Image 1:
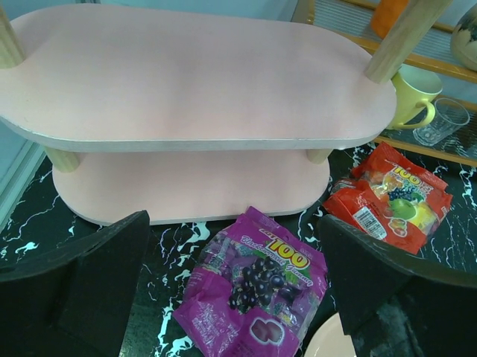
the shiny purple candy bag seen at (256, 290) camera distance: 12.2 in.
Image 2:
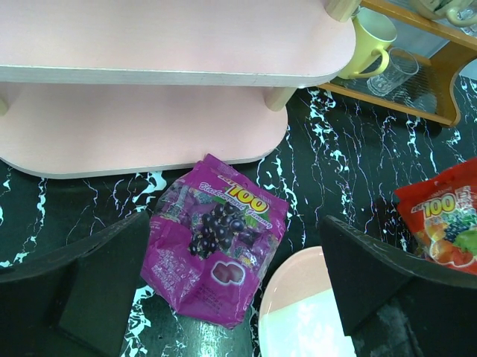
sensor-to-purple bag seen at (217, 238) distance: 12.2 in.
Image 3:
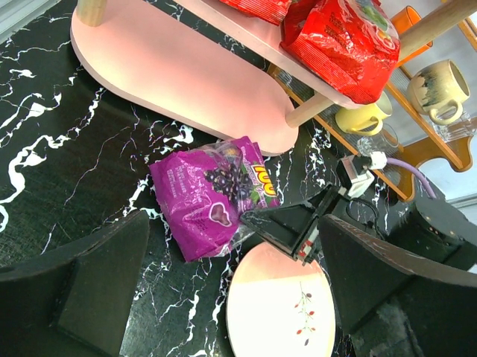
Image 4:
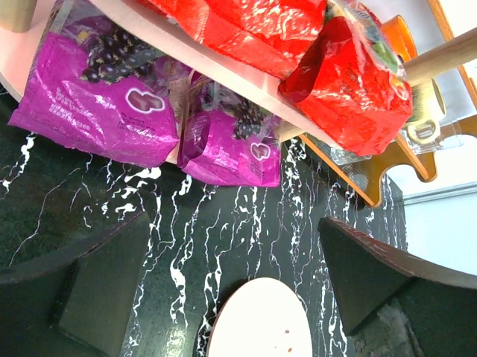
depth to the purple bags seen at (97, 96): 9.4 in.
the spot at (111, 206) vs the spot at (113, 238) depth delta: 8.6 in.
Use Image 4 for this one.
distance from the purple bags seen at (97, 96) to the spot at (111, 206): 5.0 in.
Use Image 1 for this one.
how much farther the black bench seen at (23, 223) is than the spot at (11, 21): 3.8 in.
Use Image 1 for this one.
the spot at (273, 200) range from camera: 16.2 in.
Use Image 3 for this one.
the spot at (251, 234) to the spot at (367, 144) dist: 17.9 in.
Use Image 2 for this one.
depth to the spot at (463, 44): 19.1 in.
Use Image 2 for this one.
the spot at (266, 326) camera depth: 13.3 in.
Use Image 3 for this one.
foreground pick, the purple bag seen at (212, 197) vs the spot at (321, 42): The spot at (321, 42).
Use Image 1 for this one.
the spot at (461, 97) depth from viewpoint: 25.4 in.
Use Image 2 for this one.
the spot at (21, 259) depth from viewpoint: 11.8 in.
